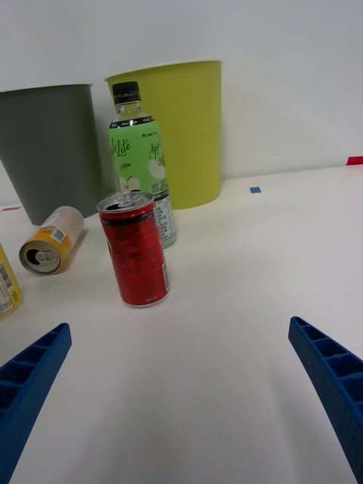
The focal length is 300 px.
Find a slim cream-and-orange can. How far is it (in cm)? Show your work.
Pixel: (52, 241)
Endpoints: (39, 228), (69, 257)
Size in pixels = √((69 - 39)² + (257 - 228)²) = 42 px
True size ≈ 5.4 cm
Depth = focal length × true size / size in pixels = 300 × 5.4 / 42 = 38.6 cm
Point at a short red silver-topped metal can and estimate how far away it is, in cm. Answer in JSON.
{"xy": [135, 249], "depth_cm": 26.6}
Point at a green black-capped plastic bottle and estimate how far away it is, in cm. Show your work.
Pixel: (141, 163)
Endpoints: (116, 170), (164, 161)
Size in pixels = √((164 - 116)² + (170 - 161)²) = 49 px
True size ≈ 6.0 cm
Depth = focal length × true size / size in pixels = 300 × 6.0 / 49 = 36.7 cm
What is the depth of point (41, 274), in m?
0.387
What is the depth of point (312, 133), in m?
0.634
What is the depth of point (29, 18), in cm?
55.2
